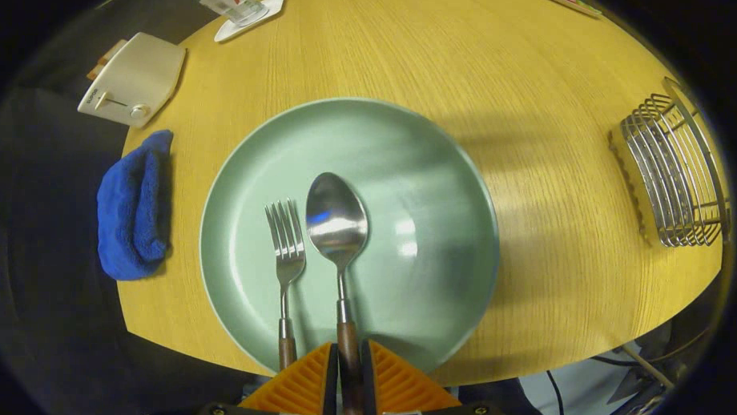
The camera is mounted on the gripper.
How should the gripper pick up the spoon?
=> Grip it gently by its handle and lift it slowly so it doesn't knock the fork or scrape the plate.
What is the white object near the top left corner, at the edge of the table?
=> a toaster
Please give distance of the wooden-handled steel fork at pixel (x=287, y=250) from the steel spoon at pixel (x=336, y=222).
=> approximately 1.6 inches
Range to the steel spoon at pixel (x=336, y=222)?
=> approximately 6.0 inches
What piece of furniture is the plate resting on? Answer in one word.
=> table
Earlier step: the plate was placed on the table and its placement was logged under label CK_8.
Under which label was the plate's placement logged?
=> CK_8
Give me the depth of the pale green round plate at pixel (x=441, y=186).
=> approximately 5.3 inches
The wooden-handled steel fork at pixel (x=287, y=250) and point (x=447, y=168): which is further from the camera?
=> the wooden-handled steel fork at pixel (x=287, y=250)
